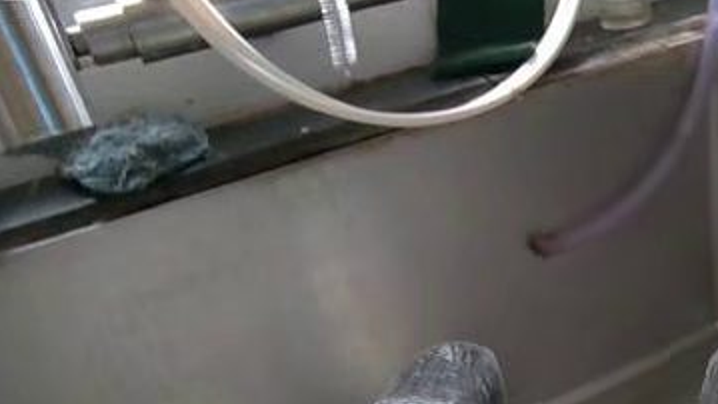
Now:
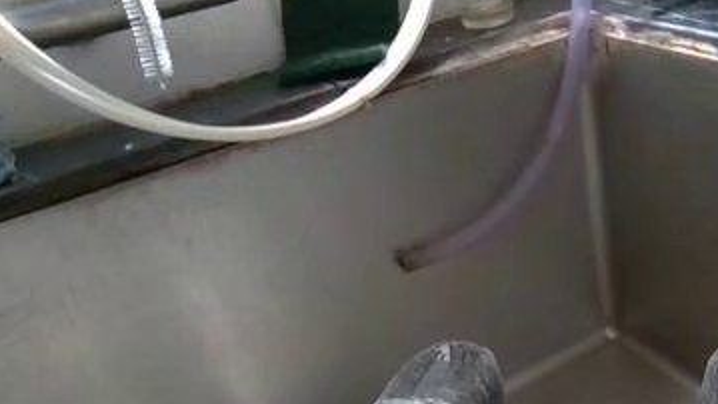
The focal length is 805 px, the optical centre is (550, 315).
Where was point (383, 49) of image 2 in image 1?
[532, 46]
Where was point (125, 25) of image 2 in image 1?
[315, 18]
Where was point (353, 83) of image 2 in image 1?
[504, 77]
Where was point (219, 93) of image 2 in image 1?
[378, 84]
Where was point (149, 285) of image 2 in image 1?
[312, 257]
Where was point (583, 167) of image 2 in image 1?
[707, 165]
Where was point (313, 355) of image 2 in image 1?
[448, 331]
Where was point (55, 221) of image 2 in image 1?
[240, 193]
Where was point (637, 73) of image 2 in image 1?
out of view
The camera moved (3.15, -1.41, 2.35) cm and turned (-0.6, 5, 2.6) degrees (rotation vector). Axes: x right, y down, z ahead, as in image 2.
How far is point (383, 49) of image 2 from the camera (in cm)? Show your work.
Match in image 1: (532, 46)
Lens distortion: small
Corrected for the turn = (532, 46) rotated by (0.6, -5, -2.6) degrees = (449, 38)
Parallax in x = 449 - 383 = 66 px
Pixels from centre = 449 - 550 = -101 px
Depth = (focal length * move right - pixels from centre * move ahead) / parallax = (805 * 3.15 - (-101) * 2.35) / 66 = (2535.75 - (-237.35)) / 66 = 2773.1 / 66 = 42.0 cm
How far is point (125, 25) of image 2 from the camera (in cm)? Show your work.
Match in image 1: (315, 18)
Lens distortion: small
Corrected for the turn = (315, 18) rotated by (0.6, -5, -2.6) degrees = (221, 12)
Parallax in x = 221 - 125 = 96 px
Pixels from centre = 221 - 550 = -329 px
Depth = (focal length * move right - pixels from centre * move ahead) / parallax = (805 * 3.15 - (-329) * 2.35) / 96 = (2535.75 - (-773.15)) / 96 = 3308.9 / 96 = 34.5 cm
